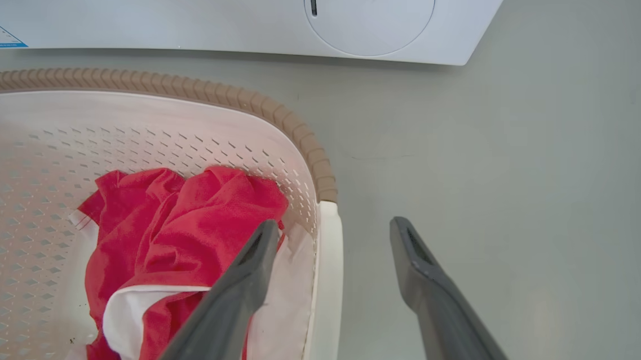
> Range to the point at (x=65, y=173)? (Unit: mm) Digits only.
241
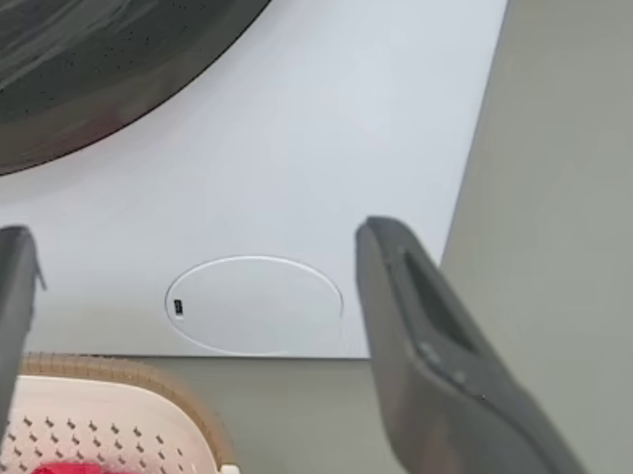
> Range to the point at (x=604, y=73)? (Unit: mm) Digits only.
907
